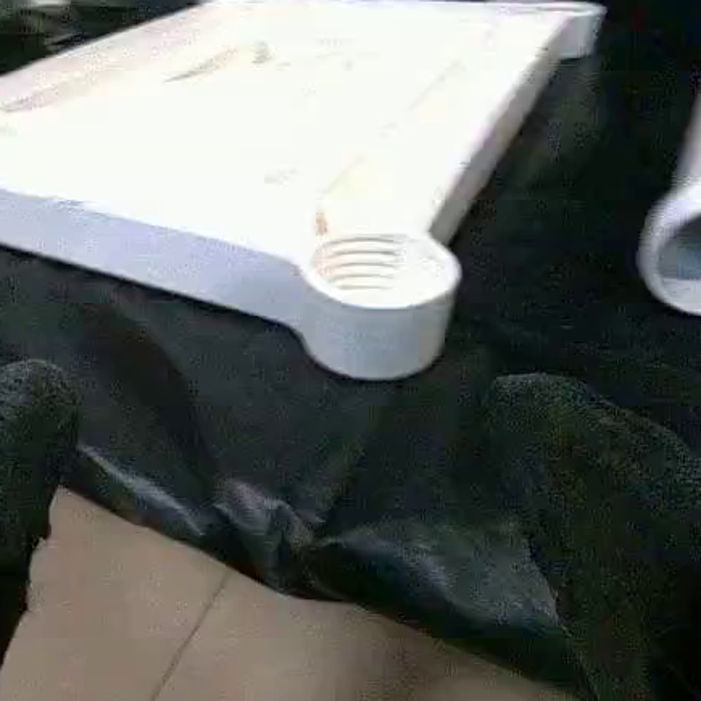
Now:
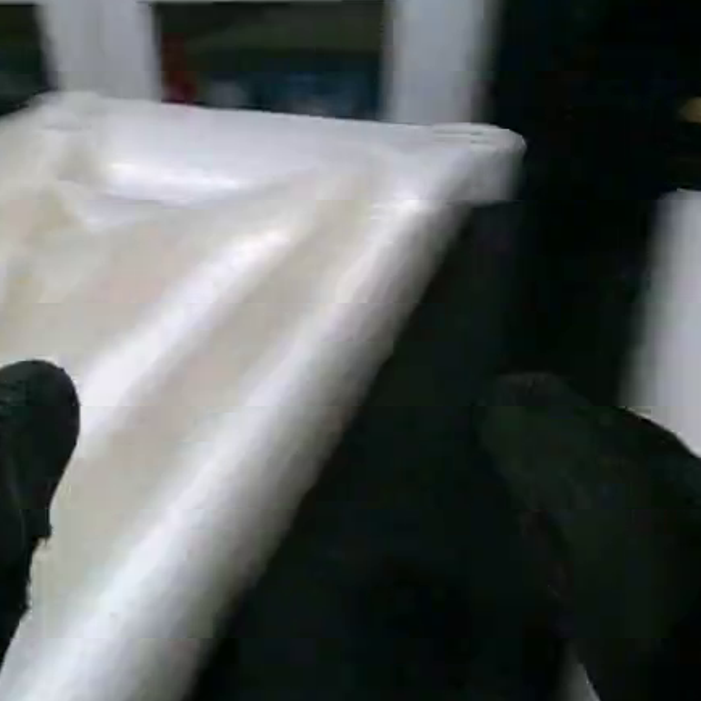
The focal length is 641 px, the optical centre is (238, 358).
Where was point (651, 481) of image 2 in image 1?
on the gripper
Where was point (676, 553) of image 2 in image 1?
on the gripper
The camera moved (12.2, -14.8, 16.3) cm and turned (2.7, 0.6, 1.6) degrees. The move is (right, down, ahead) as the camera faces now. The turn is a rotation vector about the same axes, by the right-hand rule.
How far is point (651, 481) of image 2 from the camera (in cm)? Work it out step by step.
In image 1: it moves with the camera, so can't triangulate
Depth by eye ≈ 6.6 cm
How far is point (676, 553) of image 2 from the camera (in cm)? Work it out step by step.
In image 1: it moves with the camera, so can't triangulate
Depth by eye ≈ 6.1 cm
